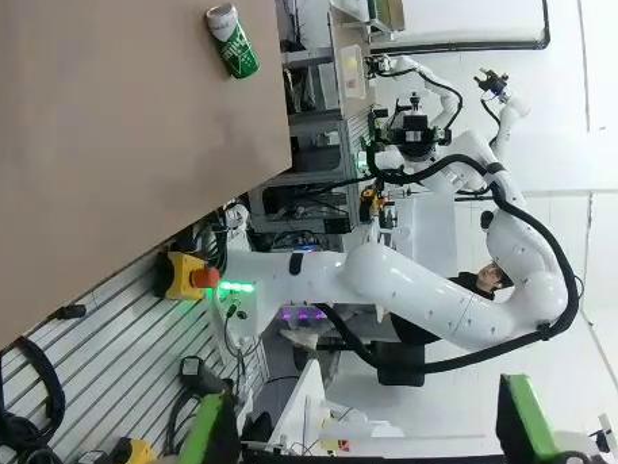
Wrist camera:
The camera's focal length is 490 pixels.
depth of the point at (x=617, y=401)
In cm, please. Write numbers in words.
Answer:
two hundred ninety-three centimetres
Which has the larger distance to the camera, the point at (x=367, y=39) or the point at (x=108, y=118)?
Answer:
the point at (x=367, y=39)
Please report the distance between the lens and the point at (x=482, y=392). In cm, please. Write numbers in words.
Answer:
three hundred forty-six centimetres
